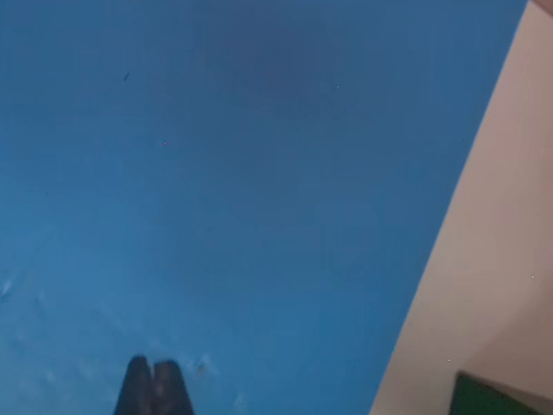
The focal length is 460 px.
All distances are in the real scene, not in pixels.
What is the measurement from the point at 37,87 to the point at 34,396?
0.097m

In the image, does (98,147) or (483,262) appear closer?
(98,147)

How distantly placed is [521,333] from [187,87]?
1.000 ft

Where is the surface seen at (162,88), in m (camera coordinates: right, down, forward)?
(-0.040, -0.040, 0.159)

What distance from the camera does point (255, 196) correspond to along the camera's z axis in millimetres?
174

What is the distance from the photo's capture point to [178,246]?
0.164 m

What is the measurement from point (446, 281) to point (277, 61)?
0.227m

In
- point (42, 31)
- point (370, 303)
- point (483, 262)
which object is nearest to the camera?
point (42, 31)

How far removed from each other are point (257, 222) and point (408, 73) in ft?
0.272

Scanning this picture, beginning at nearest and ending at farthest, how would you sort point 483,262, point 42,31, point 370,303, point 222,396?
point 42,31
point 222,396
point 370,303
point 483,262

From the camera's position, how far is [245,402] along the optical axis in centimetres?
17.6

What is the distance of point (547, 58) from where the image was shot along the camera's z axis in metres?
0.381

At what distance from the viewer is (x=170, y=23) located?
16.0 cm

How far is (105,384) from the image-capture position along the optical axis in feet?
0.514

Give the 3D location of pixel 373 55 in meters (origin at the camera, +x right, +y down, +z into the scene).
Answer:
(0.036, -0.056, 0.191)

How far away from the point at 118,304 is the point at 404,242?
0.109m

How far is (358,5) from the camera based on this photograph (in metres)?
0.189

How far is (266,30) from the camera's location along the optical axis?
17.4 centimetres

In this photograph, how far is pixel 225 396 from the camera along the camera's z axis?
17.3 cm

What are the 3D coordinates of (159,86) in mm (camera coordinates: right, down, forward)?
(-42, -40, 159)

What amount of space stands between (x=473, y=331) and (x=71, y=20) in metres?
0.319

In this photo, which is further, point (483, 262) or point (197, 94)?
point (483, 262)

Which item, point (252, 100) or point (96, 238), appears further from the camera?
point (252, 100)
